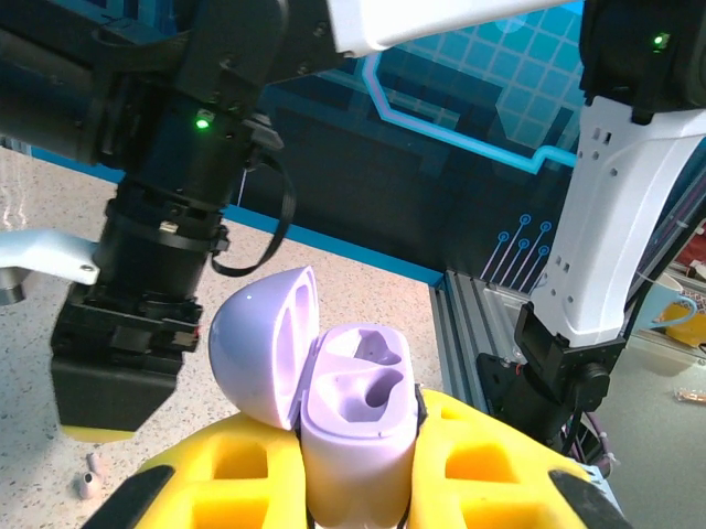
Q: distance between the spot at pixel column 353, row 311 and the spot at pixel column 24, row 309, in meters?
0.341 meters
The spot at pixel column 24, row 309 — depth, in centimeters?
39.0 centimeters
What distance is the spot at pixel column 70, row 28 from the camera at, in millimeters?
179 millimeters
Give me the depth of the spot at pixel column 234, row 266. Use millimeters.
550 millimeters
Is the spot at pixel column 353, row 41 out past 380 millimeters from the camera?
No
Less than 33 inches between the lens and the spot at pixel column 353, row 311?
Yes
